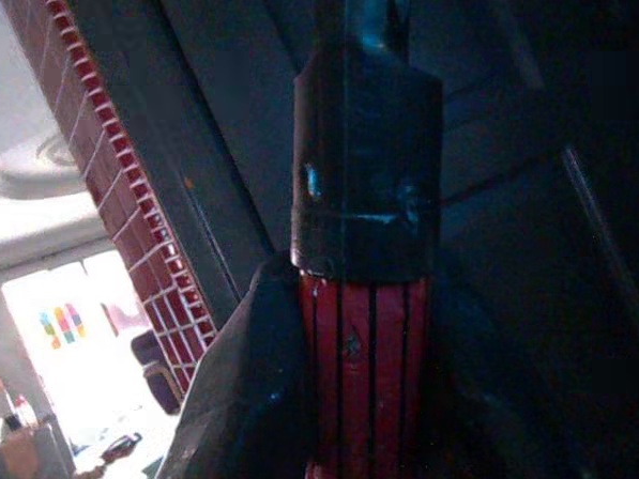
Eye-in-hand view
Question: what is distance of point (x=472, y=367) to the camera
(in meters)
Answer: Around 0.058 meters

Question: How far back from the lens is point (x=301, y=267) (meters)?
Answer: Around 0.067 meters

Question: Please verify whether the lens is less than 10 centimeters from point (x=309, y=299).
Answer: Yes

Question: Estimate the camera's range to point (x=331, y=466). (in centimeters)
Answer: Around 7.2 centimeters

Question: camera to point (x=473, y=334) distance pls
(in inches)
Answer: Around 2.4 inches

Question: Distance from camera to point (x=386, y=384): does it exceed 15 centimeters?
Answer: No

